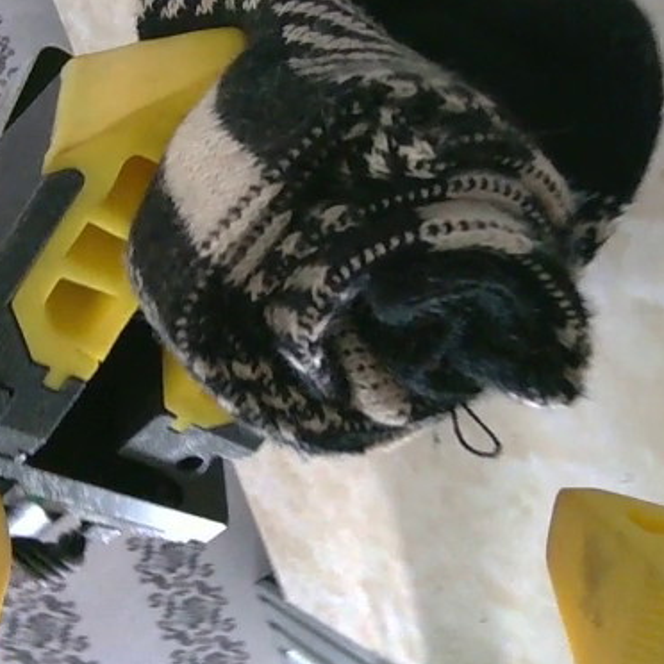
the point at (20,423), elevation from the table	7.6 inches
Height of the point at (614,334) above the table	0.0 inches
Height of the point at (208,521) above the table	6.4 inches
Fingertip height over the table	6.7 inches
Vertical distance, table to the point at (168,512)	6.7 inches
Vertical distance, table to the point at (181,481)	6.5 inches
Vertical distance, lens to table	7.9 inches
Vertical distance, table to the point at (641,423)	0.0 inches
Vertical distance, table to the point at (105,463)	7.0 inches
